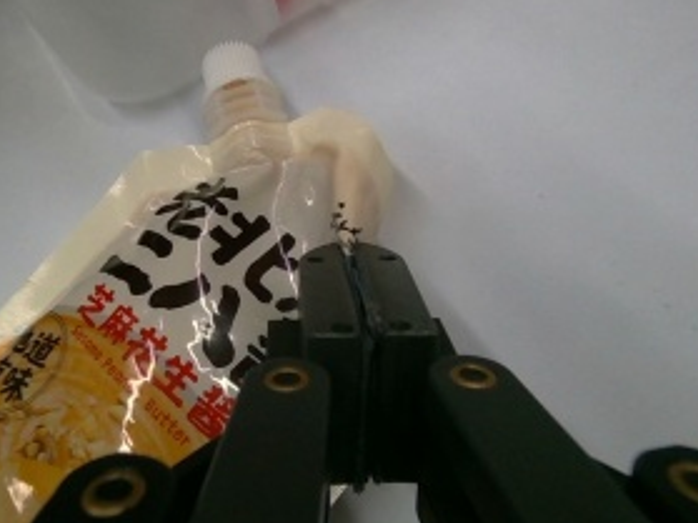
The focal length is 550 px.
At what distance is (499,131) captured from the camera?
14.9 centimetres

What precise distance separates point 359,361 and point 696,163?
0.362 feet

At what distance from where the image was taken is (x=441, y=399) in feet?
0.22

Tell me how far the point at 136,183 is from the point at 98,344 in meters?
0.05

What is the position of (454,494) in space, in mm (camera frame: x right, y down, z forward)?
(12, 28, 67)

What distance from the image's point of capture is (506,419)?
2.52 inches

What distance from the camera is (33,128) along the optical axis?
168mm

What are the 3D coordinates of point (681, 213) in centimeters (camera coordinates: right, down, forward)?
(7.7, -1.1, 13.3)

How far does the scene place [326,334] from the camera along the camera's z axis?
7.6 cm

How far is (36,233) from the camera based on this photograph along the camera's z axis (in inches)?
5.84

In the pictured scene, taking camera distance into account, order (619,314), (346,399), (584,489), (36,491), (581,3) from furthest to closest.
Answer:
(581,3) → (619,314) → (36,491) → (346,399) → (584,489)

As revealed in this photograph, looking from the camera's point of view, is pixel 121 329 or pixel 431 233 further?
pixel 431 233

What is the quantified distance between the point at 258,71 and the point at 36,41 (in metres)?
0.10

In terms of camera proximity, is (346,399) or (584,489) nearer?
(584,489)

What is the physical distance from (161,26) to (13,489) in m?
0.12

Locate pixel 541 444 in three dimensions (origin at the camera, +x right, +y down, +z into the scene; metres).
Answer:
(0.020, 0.019, 0.060)

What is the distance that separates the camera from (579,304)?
0.12 m

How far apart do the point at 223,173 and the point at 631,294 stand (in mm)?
98

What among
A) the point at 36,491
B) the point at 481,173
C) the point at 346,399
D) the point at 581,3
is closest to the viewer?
the point at 346,399

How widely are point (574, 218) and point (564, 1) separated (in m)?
0.08

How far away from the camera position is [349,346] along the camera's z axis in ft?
0.25

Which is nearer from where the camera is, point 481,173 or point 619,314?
point 619,314

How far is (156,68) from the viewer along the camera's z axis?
15.1 cm
